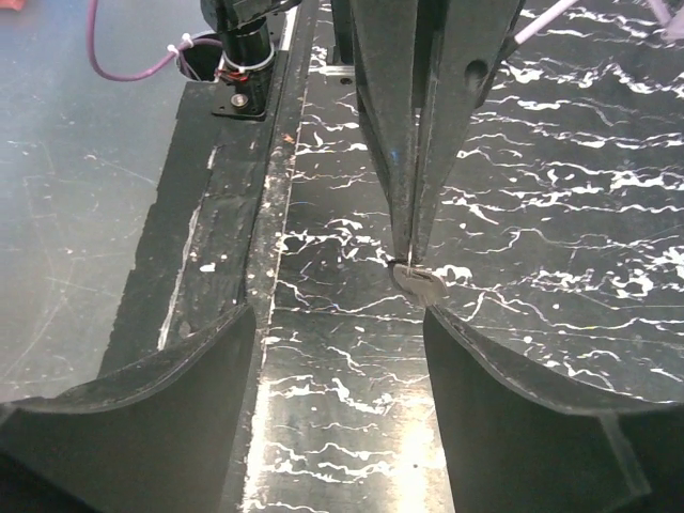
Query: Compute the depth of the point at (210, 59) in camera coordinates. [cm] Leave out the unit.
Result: 57.8
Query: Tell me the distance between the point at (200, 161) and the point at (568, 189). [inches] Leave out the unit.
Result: 17.1
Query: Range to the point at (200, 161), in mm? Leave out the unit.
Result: 498
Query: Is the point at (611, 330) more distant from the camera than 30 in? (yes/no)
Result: No.
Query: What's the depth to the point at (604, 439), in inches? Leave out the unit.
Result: 1.9
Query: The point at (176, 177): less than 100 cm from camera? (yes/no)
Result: Yes.
